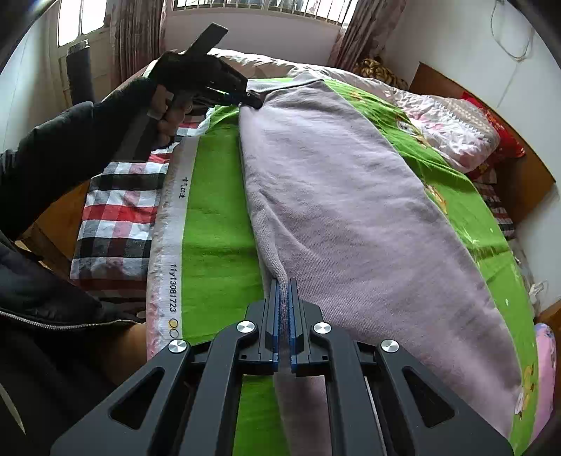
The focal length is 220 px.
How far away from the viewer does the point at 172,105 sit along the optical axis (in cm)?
20.4

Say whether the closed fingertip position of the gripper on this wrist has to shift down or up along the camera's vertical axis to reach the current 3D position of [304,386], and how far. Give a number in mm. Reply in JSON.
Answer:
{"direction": "down", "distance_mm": 57}

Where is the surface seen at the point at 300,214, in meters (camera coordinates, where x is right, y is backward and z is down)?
(0.014, -0.174, -0.015)

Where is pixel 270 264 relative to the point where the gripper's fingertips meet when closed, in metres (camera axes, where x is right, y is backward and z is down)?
(-0.009, -0.009, -0.017)

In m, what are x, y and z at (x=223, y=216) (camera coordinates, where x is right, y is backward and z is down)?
(-0.048, -0.171, -0.014)

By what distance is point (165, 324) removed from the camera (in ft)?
0.359

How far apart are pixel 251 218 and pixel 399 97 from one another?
142.1 centimetres

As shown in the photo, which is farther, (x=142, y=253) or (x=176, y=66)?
(x=142, y=253)

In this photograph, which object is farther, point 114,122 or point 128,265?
point 128,265

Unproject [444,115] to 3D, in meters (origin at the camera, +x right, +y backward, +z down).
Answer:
(0.926, -0.843, -0.676)

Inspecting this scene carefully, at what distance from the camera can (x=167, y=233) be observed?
0.475 feet

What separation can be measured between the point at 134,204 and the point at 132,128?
23.9 centimetres

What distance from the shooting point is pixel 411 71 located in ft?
4.309

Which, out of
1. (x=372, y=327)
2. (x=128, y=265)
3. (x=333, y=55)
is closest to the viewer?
(x=372, y=327)

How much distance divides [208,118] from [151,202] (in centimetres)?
20.8

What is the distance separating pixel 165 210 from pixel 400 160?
0.849 feet

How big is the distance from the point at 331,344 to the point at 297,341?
0.014m

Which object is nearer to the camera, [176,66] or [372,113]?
[176,66]

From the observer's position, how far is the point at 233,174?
0.208m

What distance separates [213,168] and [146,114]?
0.108 m

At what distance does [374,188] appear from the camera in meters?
0.203

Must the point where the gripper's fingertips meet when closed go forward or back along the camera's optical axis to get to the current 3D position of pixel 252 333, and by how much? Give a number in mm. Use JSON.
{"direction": "back", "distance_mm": 51}

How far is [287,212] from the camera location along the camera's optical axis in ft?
0.572

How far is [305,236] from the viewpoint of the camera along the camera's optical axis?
6.45 inches

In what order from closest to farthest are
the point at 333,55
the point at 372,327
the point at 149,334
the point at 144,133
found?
the point at 149,334, the point at 372,327, the point at 144,133, the point at 333,55

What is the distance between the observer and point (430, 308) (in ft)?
0.467

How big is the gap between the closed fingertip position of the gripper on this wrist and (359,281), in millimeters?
58
